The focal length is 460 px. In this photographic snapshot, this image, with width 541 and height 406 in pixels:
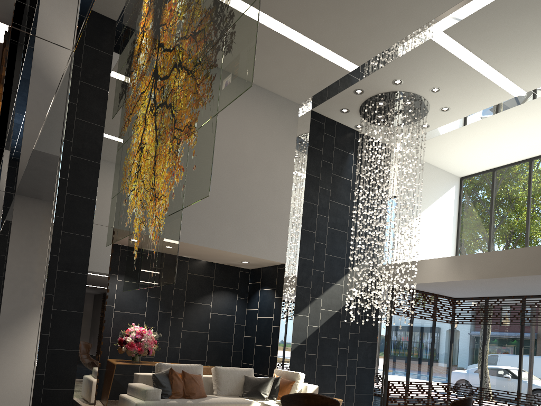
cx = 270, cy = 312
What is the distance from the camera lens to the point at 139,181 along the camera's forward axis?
443 cm

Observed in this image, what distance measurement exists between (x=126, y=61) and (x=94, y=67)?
1676 millimetres

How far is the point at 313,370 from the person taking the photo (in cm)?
903

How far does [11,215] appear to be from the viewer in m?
2.36

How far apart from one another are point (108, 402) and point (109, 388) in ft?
2.05

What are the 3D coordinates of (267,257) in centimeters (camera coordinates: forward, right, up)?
(843, -5, 101)

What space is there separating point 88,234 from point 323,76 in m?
4.79

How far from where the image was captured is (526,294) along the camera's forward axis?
388 inches

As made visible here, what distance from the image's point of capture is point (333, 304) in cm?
932

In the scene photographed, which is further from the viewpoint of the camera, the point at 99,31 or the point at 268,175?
the point at 268,175

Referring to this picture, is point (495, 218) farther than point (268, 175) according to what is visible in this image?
Yes

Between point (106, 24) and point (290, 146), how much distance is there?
360 centimetres

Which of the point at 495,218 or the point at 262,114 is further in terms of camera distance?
the point at 495,218

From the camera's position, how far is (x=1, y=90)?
7.68ft

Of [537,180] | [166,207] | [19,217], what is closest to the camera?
[19,217]

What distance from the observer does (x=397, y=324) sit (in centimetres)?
1038

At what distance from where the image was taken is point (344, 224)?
9.50 m

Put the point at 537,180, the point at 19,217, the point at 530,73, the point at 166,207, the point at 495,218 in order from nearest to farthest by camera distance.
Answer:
the point at 19,217 → the point at 166,207 → the point at 530,73 → the point at 537,180 → the point at 495,218

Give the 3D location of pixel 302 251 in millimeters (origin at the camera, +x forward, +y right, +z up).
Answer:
(8891, 634, 1182)

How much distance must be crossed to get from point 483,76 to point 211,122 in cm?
638

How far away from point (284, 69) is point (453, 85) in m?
2.92

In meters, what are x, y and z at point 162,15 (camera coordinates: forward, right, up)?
(4.41, -1.05, 2.87)

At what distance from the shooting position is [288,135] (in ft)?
28.6
